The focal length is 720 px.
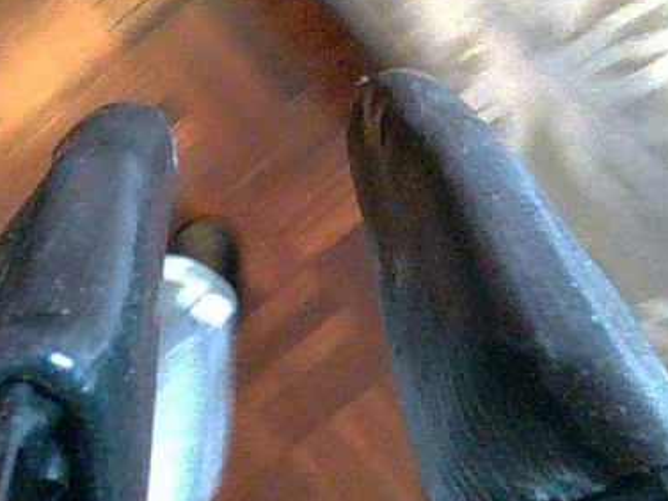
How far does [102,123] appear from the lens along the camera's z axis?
3.11 inches

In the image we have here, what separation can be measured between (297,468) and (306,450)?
0.020m

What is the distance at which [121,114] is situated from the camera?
8.2 centimetres

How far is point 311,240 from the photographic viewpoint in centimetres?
65.6

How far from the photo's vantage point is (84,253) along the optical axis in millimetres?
61

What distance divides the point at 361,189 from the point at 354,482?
0.650m

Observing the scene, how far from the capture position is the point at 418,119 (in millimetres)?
80

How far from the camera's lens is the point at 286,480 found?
27.55 inches

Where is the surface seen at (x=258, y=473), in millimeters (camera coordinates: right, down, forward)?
(-76, 215, 697)

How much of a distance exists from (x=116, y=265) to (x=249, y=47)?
58.9 centimetres

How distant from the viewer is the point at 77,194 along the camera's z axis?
0.215 ft

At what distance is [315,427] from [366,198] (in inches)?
24.55

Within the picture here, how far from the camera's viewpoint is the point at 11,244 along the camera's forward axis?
62mm

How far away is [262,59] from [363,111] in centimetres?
55.2

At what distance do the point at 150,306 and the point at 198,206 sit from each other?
59.1 cm

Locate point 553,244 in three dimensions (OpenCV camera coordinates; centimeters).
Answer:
(1.9, -0.1, 6.6)

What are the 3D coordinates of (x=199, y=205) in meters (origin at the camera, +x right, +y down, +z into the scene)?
(-0.126, -0.041, 0.643)

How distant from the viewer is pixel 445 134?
0.076 meters
